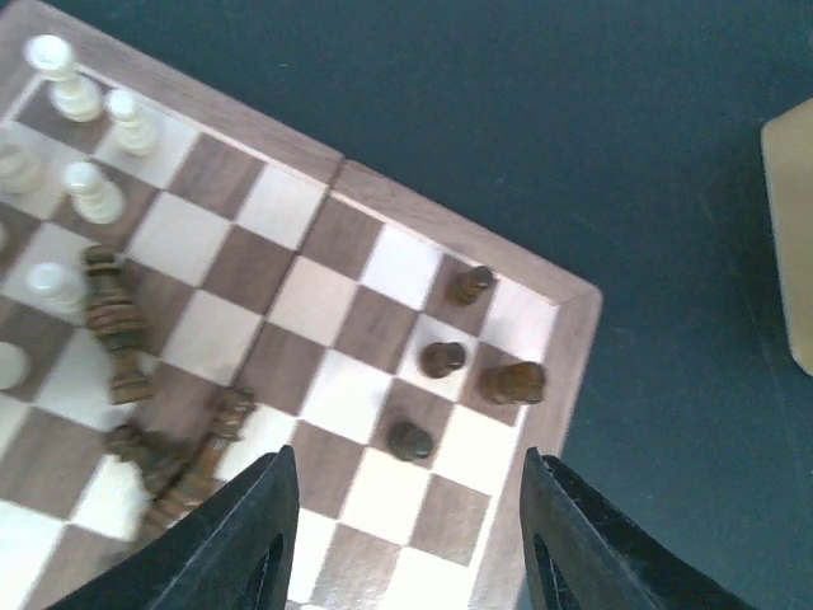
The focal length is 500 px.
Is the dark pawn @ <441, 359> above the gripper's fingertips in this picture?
yes
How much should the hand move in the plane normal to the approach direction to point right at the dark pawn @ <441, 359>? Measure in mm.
right by 11 mm and down by 31 mm
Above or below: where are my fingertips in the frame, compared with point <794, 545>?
above
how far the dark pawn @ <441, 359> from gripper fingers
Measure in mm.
approx. 100 mm
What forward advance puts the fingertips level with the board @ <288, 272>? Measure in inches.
approx. 4.7 in
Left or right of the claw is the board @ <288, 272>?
left
